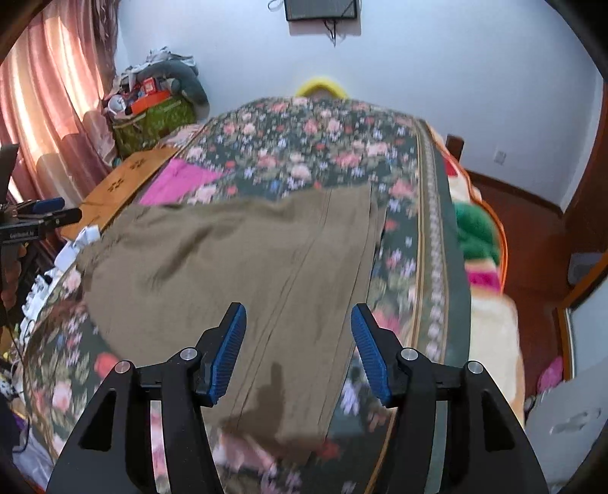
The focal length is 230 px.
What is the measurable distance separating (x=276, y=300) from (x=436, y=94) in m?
1.50

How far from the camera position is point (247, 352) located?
18.4 centimetres

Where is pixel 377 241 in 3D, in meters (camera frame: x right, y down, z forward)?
(0.095, -0.013, 0.267)

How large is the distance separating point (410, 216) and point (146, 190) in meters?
0.61

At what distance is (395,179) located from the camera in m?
0.40

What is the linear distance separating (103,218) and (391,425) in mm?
822

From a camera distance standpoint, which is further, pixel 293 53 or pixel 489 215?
pixel 293 53

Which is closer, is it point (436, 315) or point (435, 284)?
point (436, 315)

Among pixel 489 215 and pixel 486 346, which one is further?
pixel 489 215

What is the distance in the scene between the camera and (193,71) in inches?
46.38

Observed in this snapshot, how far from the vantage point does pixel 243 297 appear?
0.22 meters

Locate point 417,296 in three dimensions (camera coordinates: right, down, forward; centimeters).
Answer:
(12.3, 4.6, 21.5)

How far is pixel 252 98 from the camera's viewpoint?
135.9 cm

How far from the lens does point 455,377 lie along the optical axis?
0.06 m

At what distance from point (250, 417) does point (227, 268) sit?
15.4 cm

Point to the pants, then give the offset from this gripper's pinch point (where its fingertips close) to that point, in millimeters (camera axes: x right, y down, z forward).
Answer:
[247, 266], offset (-54, -21, 116)

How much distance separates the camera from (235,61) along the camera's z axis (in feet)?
3.76

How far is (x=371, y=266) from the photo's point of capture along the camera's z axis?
248 mm
